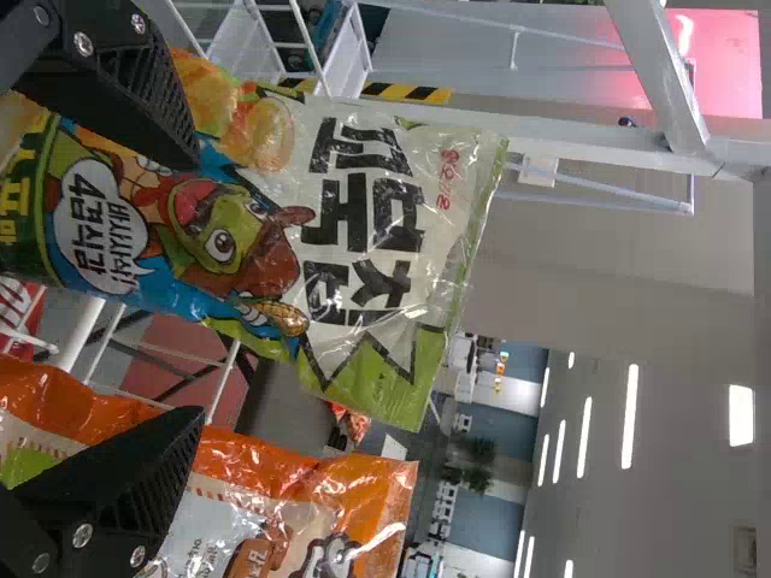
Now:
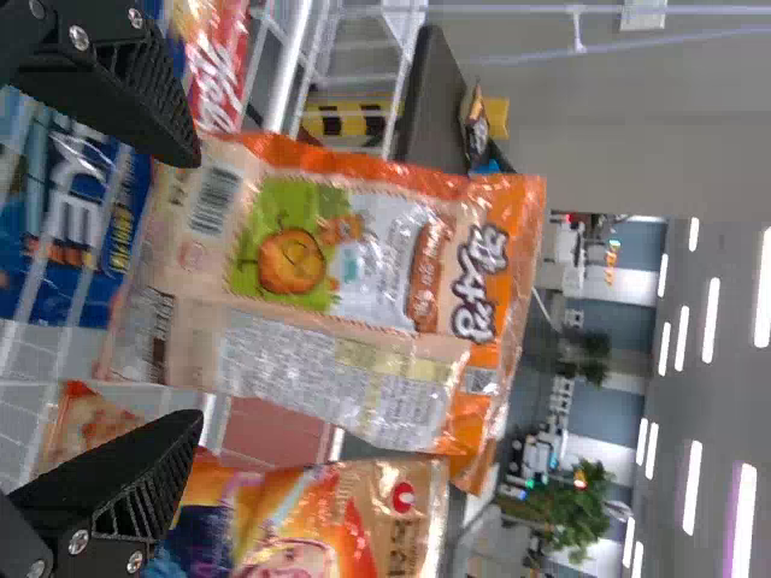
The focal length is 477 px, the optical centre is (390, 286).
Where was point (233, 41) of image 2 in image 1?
hidden
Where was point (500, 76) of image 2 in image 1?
hidden
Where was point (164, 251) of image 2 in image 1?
out of view
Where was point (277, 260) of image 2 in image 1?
out of view
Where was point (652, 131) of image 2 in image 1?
[541, 273]
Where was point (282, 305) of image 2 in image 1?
out of view
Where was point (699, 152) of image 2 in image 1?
[580, 297]
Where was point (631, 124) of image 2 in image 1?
[524, 264]
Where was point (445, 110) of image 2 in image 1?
hidden
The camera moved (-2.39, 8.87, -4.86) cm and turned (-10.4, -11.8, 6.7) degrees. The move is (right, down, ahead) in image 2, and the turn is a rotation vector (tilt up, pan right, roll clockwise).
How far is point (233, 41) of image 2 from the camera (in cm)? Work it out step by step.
In image 1: hidden, so can't triangulate
Estimated depth ≈ 32.4 cm
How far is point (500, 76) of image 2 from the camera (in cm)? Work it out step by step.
In image 1: hidden, so can't triangulate
Estimated depth ≈ 148.9 cm
